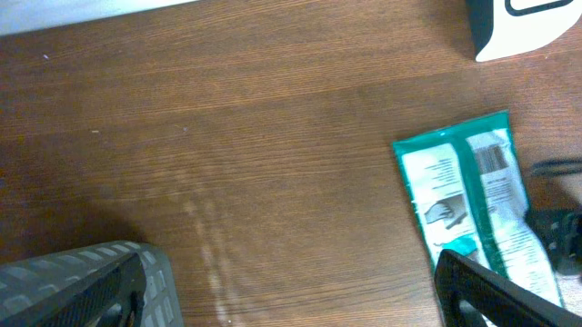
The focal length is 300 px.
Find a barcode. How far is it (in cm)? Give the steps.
Pixel: (489, 158)
Endpoints: (477, 162), (502, 155)
Apparent size = √((502 − 477)² + (162 − 155)²) = 26 px
Real size ≈ 3.1 cm
Distance = focal length × real size / apparent size = 300 × 3.1 / 26 = 35.8 cm
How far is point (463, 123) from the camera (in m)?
0.362
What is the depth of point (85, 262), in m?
0.262
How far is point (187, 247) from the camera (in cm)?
38.4
